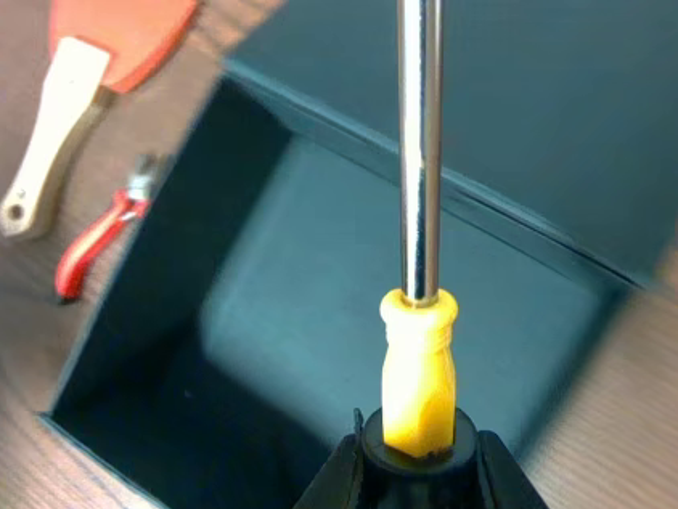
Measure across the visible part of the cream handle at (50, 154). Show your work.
True size ~ 12.4 cm
Edge pixels: (19, 238), (91, 47)
Size in the image = sqrt((91 - 19)**2 + (238 - 47)**2) = 204 px
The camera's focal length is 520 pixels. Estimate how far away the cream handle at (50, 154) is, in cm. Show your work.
Distance = focal length * true size / size in the image = 520 * 12.4 / 204 = 31.6 cm
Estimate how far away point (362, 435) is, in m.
0.09
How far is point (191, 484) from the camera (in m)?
0.25
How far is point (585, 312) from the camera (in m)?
0.27
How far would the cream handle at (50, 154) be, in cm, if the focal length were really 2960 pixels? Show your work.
Distance = focal length * true size / size in the image = 2960 * 12.4 / 204 = 179.9 cm
